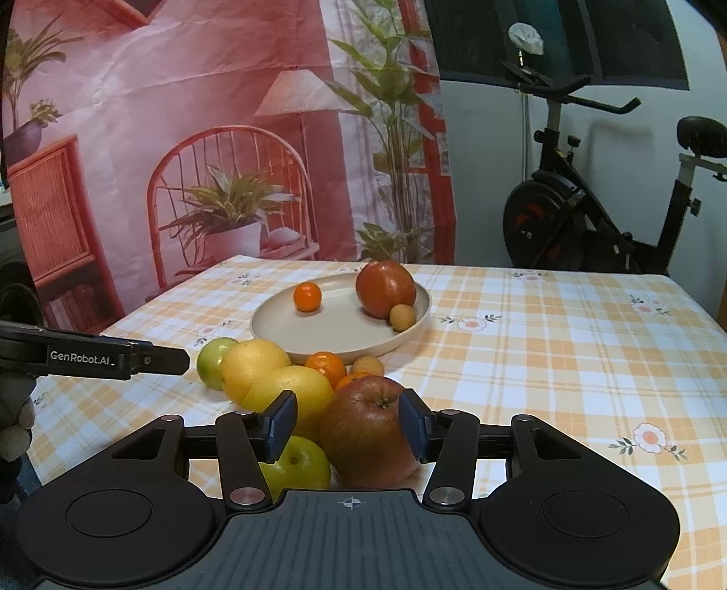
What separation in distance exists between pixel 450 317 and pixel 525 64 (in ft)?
5.662

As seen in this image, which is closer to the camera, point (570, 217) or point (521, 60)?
point (570, 217)

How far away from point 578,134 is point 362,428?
1602mm

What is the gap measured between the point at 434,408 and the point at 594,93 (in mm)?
1517

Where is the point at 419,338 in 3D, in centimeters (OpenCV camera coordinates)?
(7.2, 2.1, 33.6)

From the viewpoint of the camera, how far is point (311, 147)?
0.781 meters

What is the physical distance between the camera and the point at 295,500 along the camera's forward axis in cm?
5.6

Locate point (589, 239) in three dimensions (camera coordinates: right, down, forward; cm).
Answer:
(88.6, -28.5, 99.0)

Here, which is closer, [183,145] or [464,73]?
[183,145]

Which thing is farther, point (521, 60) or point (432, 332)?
point (521, 60)

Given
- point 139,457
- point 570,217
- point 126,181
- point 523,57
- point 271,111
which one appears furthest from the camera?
point 523,57

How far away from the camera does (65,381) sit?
33.7 centimetres

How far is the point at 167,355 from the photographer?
0.205 meters

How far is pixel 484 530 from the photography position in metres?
0.046

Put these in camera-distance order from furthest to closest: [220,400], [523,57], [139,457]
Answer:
[523,57] > [220,400] > [139,457]

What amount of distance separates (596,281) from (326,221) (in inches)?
26.60

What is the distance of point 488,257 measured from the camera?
156.3cm

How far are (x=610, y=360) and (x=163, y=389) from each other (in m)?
0.437

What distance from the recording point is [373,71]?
0.768 metres

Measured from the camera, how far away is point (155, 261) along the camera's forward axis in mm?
694

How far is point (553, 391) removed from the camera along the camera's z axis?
8.95 inches

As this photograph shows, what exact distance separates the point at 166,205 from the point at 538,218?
1294 millimetres

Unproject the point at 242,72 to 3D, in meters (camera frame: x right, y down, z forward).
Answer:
(-0.249, -0.579, 0.620)
